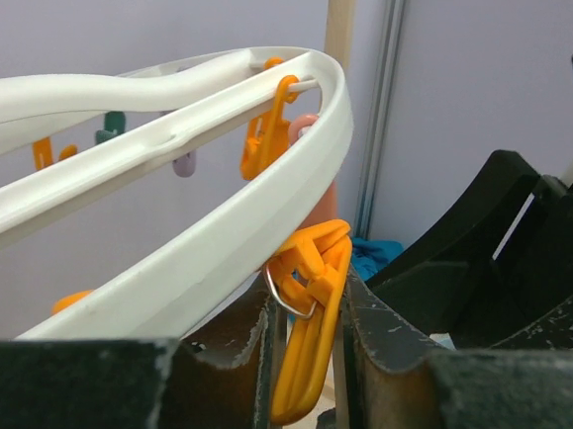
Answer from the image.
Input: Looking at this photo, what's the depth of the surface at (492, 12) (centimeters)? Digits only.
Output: 65.6
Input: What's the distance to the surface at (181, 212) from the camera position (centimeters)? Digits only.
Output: 68.1
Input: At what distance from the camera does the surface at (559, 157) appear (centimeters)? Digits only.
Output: 63.9
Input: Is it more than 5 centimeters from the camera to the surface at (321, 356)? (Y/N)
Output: Y.
